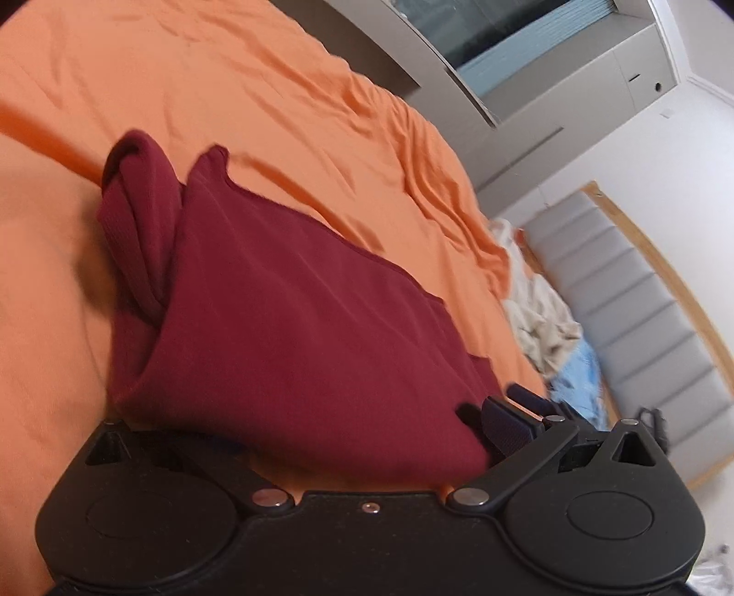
How much is the distance from the spot at pixel (589, 284) to the grey padded headboard @ (642, 321) (centimetres)? 29.7
how far away is the grey padded headboard @ (642, 321) from the camera in this shot
Answer in centimetres. 101.0
I want to know how far the spot at pixel (382, 91) is from the camera. Answer in centimetres. 80.8
I need to know: is the spot at pixel (178, 58) nearer the camera than the spot at pixel (589, 284) is? yes
need distance the spot at pixel (178, 58) to the spot at pixel (449, 121)
Answer in centimetres. 163.3
distance from camera to the spot at pixel (163, 437) (centimetres)? 8.2
